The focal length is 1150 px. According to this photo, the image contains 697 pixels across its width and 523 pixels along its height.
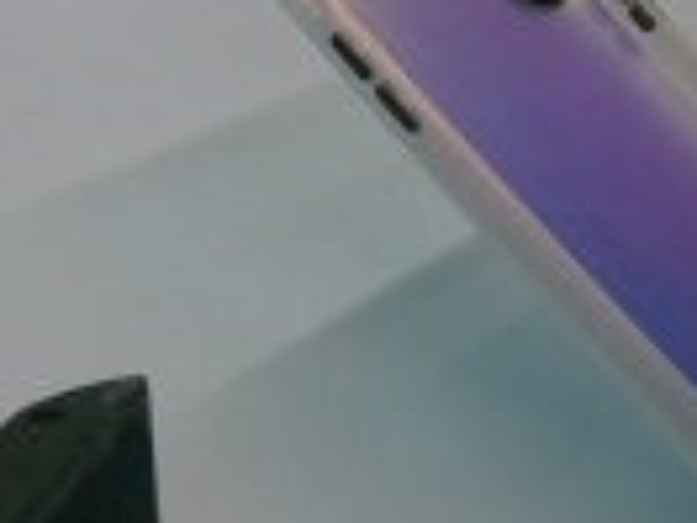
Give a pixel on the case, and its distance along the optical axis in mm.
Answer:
[630,198], 218 mm

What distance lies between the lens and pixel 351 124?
1.089ft

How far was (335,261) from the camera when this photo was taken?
28.5 centimetres

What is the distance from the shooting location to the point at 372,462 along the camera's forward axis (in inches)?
9.32

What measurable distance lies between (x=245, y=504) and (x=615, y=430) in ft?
0.273

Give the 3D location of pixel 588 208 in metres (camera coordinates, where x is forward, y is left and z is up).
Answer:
(0.209, -0.044, 0.010)

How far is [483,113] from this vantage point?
21.4cm

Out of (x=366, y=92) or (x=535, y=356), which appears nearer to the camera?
(x=366, y=92)

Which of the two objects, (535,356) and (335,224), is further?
(335,224)

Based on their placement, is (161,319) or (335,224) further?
(335,224)

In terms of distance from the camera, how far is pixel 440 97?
208 mm

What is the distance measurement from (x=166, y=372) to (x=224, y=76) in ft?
0.398

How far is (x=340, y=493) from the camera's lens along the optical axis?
0.230 meters

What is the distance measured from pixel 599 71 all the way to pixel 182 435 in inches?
4.57

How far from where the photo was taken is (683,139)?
23.9 cm

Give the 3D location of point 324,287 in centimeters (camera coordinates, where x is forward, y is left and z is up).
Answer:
(27.7, 0.5, -0.7)

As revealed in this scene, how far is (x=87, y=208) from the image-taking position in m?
0.294

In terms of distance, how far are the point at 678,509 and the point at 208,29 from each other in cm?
21.3
